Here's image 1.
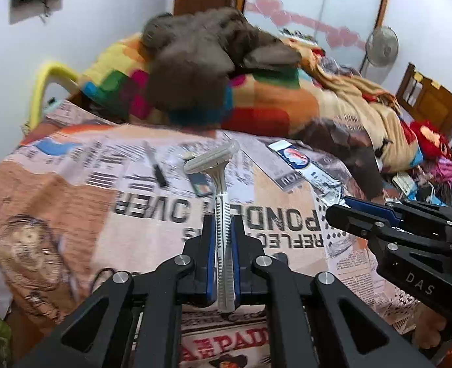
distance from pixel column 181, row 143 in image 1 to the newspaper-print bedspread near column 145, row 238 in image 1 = 20.4 cm
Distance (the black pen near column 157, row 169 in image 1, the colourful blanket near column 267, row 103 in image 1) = 31.8 cm
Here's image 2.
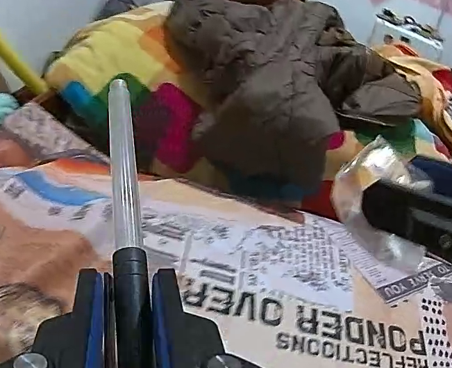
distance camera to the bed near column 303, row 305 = 50.3 cm
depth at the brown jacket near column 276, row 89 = 61.9 cm
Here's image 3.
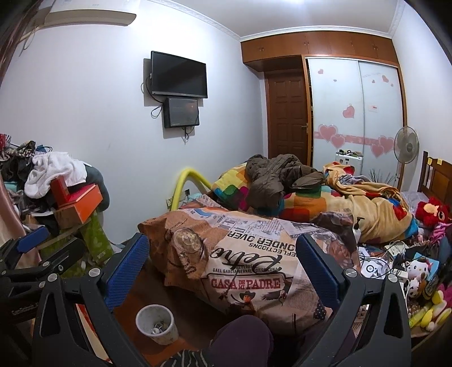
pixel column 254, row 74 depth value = 264.7 cm
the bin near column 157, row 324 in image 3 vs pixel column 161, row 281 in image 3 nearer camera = the bin near column 157, row 324 in image 3
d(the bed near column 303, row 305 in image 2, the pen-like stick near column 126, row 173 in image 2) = 40.8 cm
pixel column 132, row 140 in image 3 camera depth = 125.8 cm
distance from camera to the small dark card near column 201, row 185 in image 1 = 32.0 cm
